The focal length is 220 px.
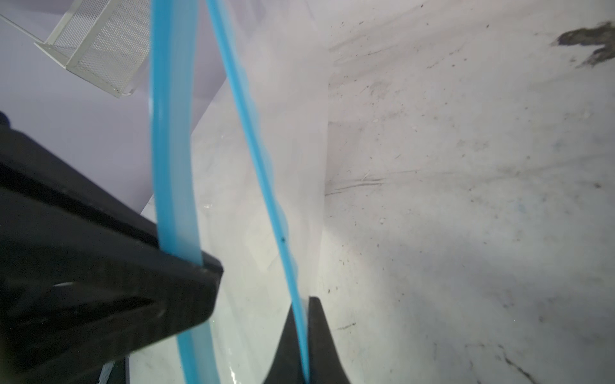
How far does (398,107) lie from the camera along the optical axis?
177mm

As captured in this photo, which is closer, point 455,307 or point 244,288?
point 455,307

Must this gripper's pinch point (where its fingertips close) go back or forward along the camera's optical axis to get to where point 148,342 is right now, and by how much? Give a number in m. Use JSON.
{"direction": "back", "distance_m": 0.030}

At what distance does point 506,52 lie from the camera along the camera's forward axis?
0.142 meters

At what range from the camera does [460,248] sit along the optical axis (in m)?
0.117

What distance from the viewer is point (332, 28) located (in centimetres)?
28.9

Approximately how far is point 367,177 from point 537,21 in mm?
140

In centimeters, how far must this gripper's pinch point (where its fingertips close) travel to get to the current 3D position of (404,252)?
7.4

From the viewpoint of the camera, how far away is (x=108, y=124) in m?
0.432

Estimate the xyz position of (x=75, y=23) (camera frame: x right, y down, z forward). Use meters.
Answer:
(-0.369, -0.245, 0.348)

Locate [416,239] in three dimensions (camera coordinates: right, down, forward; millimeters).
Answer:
(68, 31, 131)

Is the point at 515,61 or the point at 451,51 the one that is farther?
the point at 451,51

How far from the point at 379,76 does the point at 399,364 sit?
0.681 feet

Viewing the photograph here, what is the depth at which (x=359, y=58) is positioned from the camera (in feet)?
0.761

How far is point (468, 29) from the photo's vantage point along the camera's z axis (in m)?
0.167

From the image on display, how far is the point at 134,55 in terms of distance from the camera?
1.072 ft

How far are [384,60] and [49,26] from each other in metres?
0.518

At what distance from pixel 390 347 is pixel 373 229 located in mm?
63

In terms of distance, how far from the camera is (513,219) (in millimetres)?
109

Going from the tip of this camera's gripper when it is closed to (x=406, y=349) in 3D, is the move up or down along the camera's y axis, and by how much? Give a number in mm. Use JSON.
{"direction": "down", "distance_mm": 31}

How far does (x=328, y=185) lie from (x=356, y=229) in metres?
0.047

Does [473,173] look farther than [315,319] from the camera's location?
Yes

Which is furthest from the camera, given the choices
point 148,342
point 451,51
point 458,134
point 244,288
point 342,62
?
point 342,62

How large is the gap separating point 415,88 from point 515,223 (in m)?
0.114

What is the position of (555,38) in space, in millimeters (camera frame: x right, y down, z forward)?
(151, -83, 129)

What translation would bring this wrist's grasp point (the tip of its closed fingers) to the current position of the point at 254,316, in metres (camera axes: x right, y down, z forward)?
(-0.040, 0.053, 0.086)

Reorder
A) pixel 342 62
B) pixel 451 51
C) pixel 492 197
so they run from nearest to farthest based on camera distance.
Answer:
1. pixel 492 197
2. pixel 451 51
3. pixel 342 62
